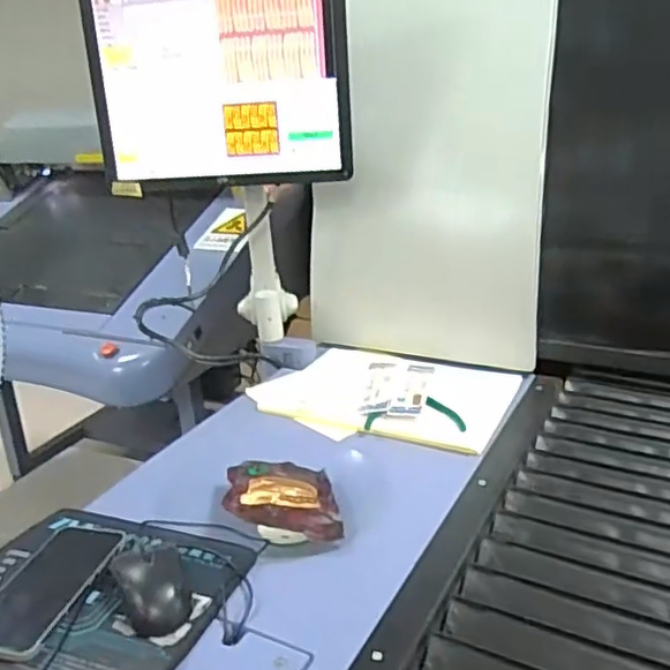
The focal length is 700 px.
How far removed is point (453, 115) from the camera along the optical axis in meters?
1.019

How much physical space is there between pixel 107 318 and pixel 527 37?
1.141m

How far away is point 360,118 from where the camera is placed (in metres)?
1.074

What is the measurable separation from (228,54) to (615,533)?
76.9 cm

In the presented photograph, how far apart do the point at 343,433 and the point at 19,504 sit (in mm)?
870

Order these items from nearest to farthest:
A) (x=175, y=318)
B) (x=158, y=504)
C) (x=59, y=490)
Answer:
(x=158, y=504) → (x=59, y=490) → (x=175, y=318)

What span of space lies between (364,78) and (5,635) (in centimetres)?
87.7

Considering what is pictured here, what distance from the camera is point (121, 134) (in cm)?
101.4

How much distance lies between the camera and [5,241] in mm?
2138

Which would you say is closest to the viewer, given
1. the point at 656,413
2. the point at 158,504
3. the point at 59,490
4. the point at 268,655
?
the point at 268,655

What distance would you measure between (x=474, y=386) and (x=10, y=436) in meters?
1.895

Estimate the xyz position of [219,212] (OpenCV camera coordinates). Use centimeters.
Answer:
(-32.3, -34.3, 194.3)

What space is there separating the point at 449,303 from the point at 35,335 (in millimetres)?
982

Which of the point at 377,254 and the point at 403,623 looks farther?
the point at 377,254

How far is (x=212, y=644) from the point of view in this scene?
562mm

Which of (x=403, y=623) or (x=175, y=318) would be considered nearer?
(x=403, y=623)

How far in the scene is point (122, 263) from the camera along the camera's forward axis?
2.094 metres

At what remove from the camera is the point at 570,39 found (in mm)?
1205

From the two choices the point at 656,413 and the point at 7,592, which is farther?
the point at 656,413

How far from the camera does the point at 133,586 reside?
23.39 inches

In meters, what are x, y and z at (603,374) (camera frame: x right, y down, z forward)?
(0.393, 0.057, 1.023)

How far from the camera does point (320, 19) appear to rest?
92.7 centimetres

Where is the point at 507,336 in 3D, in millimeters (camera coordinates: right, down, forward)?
(253, 2, 1021)
